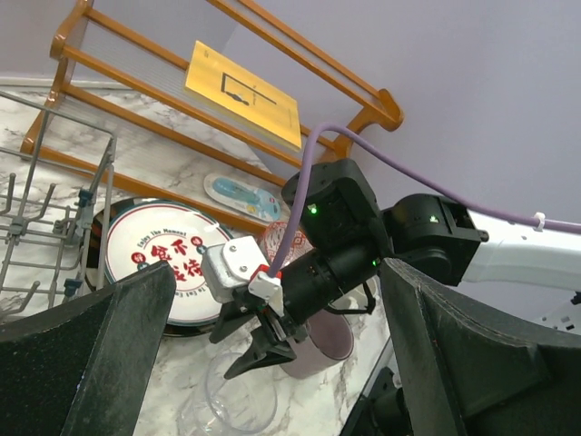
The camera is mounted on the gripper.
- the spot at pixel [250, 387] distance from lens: 46.9 cm
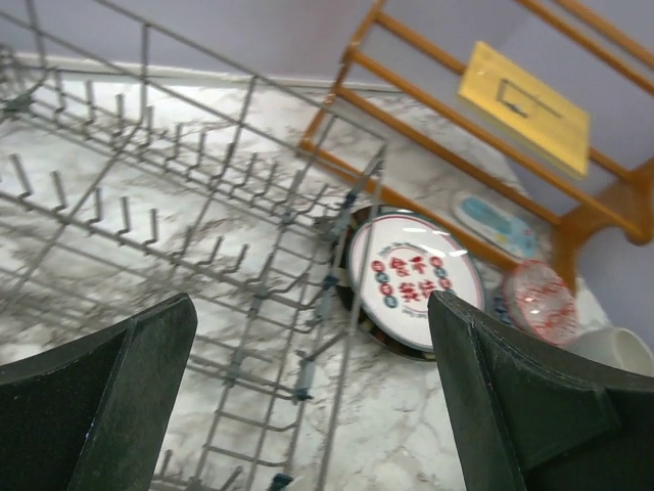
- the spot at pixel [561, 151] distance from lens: 55.7 cm
